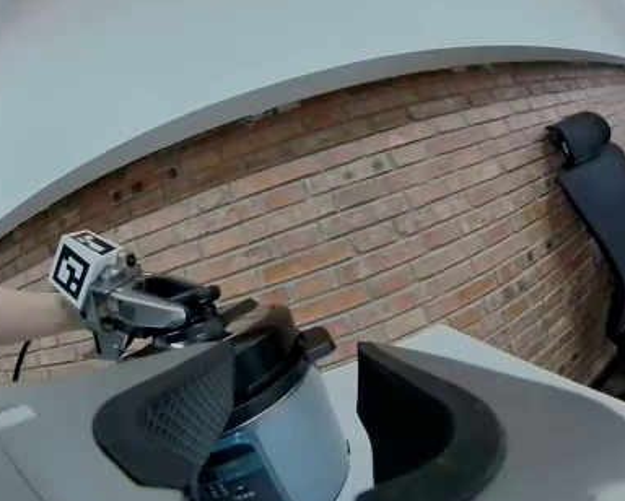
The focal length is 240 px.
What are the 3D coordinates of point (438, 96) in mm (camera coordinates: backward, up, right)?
(-643, 468, 404)

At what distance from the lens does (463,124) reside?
64.6 centimetres

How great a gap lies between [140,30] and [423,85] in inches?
34.94

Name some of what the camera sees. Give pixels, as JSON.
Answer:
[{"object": "cooker", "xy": [256, 472]}]

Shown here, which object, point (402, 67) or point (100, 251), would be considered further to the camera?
point (402, 67)

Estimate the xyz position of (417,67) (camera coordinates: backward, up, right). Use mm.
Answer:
(-570, 513, 312)

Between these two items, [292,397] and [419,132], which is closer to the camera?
[292,397]

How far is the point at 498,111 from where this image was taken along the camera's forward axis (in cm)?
65.8

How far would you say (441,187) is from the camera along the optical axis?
634mm

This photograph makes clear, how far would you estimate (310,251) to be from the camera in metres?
0.61

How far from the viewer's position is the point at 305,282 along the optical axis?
604 millimetres

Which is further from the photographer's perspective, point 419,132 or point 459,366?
point 419,132

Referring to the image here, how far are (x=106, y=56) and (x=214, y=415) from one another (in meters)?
0.91

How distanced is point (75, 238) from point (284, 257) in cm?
43.9

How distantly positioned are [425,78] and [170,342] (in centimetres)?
91.9

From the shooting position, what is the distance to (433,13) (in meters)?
0.51

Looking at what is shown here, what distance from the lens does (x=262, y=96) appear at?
50.5 centimetres

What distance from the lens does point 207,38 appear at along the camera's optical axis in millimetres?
463
